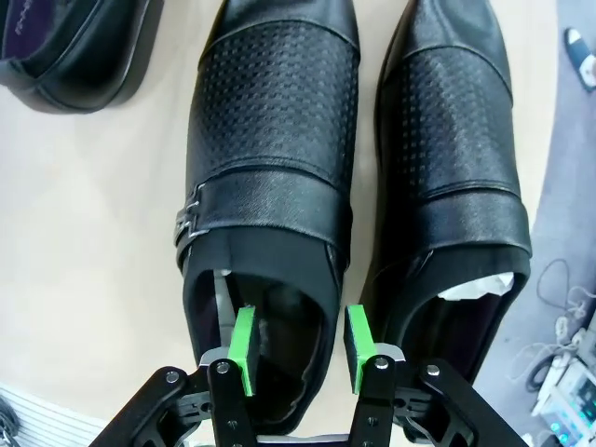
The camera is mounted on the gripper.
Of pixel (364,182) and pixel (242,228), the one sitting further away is pixel (364,182).
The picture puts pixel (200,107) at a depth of 144 mm.
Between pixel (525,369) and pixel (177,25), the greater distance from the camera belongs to pixel (525,369).
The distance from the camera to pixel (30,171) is 193 mm.
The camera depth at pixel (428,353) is 193 mm.
